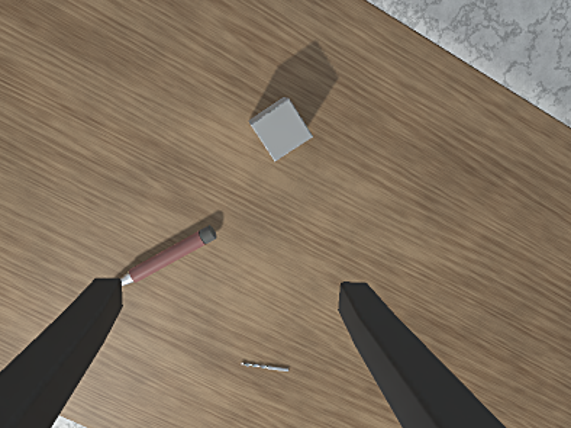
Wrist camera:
tool-frame move to the drill bit: Right by 3.9 centimetres / down by 21.4 centimetres / forward by 22.4 centimetres
tool-frame move to the cube: Right by 3.8 centimetres / up by 3.6 centimetres / forward by 19.0 centimetres
the marker fingertip range: 23.5 centimetres
